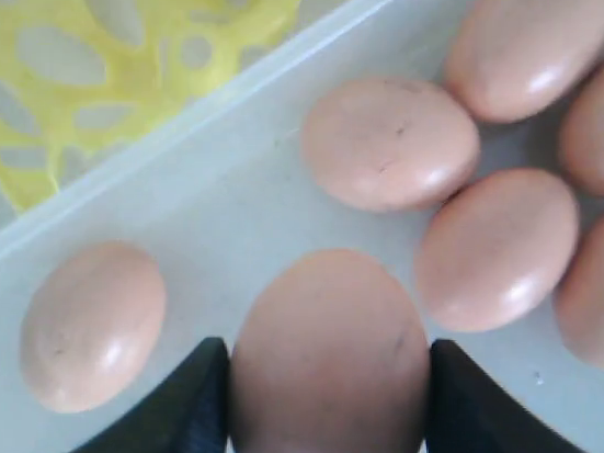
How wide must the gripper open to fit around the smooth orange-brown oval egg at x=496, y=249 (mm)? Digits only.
40
